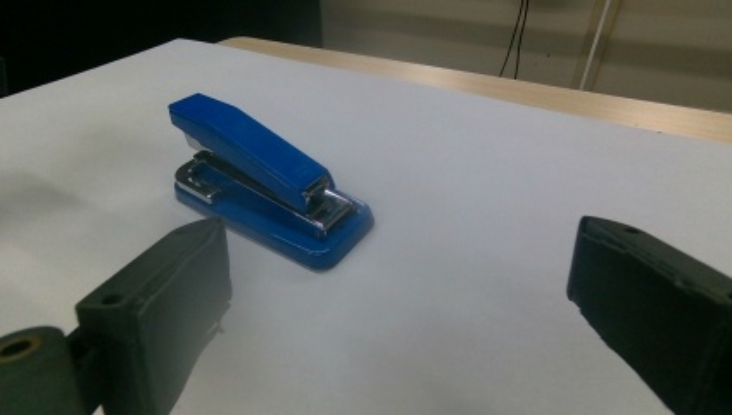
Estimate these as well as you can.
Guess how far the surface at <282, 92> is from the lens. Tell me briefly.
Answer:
Its depth is about 36.7 cm.
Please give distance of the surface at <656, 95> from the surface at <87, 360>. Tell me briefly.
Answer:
It's about 153.2 cm.
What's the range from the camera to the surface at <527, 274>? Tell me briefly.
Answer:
18.0 cm.
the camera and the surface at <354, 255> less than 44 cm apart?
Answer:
Yes.
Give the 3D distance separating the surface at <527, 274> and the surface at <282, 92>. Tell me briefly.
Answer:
Around 28.5 cm.
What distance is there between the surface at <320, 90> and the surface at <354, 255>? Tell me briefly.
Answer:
That's roughly 22.1 cm.
